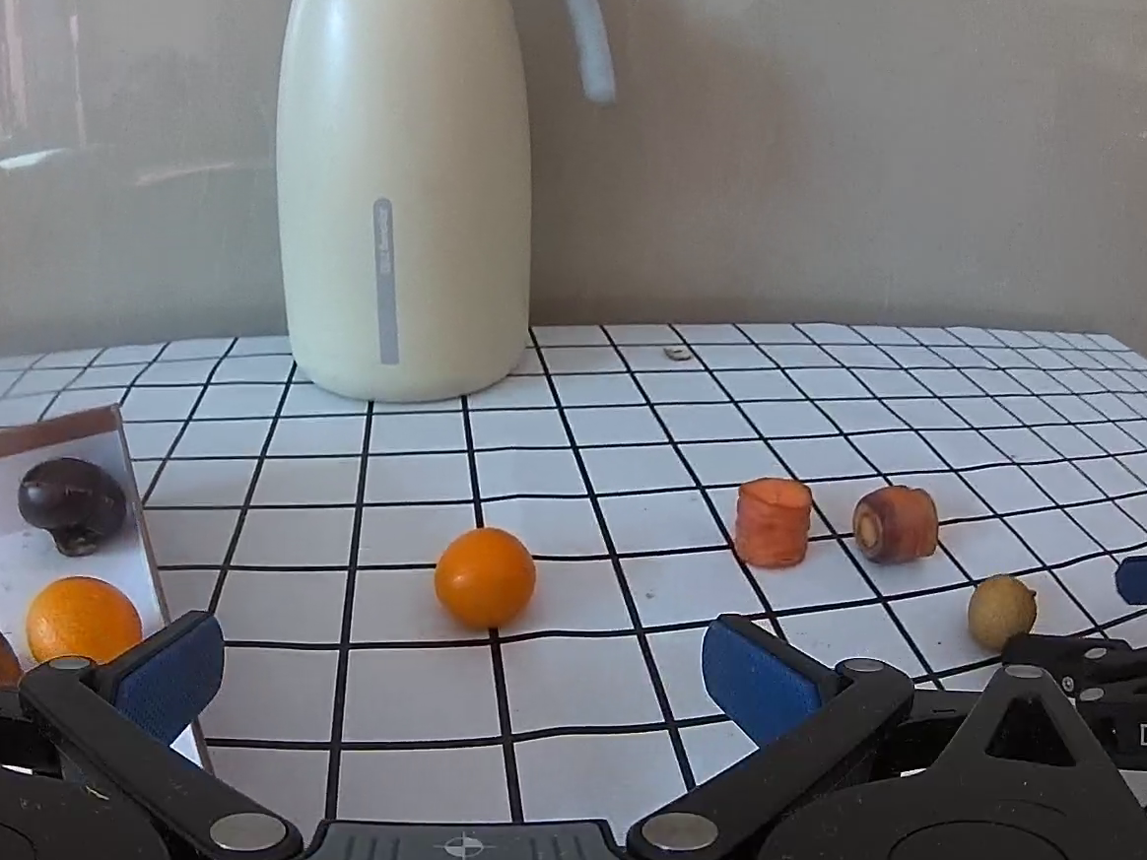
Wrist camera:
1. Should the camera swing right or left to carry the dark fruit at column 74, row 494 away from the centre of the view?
right
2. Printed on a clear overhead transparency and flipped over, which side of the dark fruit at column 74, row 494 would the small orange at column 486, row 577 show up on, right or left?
left
